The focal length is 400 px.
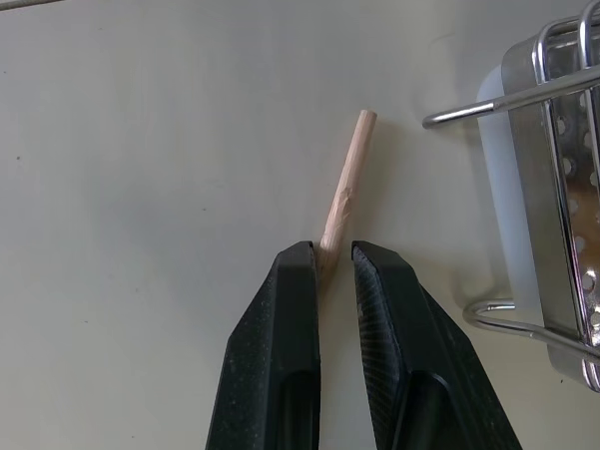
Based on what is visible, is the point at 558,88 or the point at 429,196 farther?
the point at 429,196

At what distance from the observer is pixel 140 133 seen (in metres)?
0.098

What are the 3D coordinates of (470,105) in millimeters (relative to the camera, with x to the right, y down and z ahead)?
(44, -31, 102)

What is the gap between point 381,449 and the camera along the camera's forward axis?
0.226ft

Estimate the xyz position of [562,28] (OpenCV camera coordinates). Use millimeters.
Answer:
(56, -42, 84)

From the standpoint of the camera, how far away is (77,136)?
0.314 ft

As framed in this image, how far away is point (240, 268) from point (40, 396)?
61 mm

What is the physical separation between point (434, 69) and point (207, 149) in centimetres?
6.6

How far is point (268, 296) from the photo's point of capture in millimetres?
75

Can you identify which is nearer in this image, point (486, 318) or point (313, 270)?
point (313, 270)

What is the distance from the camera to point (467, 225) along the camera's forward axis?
0.373 feet

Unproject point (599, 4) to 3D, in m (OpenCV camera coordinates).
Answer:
(0.062, -0.046, 0.081)

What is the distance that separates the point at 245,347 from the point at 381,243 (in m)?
0.056

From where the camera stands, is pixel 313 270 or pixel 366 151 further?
pixel 366 151

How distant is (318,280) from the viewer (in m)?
0.105

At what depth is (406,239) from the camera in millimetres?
111

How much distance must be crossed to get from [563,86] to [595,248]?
36 mm

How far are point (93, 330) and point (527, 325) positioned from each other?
115 millimetres

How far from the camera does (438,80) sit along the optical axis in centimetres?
11.0

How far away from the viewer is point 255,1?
101 mm

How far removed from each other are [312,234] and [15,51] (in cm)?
8.6
